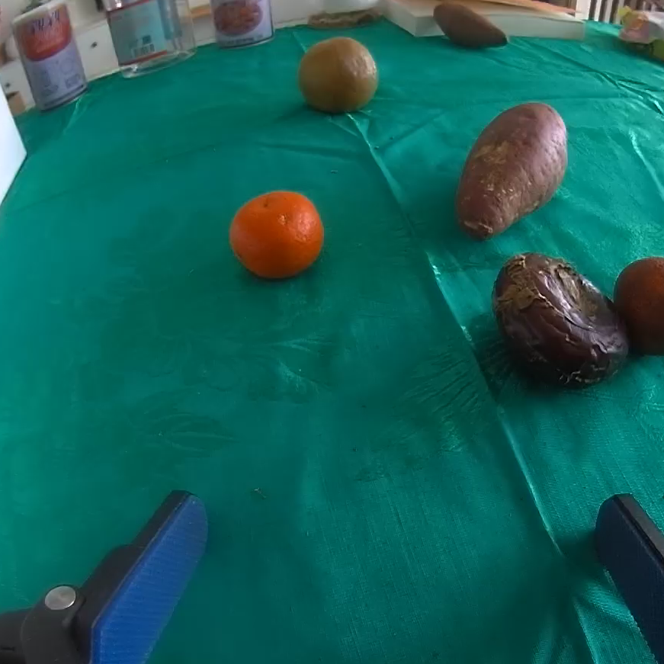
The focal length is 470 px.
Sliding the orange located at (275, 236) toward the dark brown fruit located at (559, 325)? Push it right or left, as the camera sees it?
Right
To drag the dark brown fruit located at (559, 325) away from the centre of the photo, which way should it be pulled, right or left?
Right
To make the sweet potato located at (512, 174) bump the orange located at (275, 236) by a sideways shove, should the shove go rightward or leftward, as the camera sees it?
Leftward
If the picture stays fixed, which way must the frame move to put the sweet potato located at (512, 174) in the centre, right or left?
Right
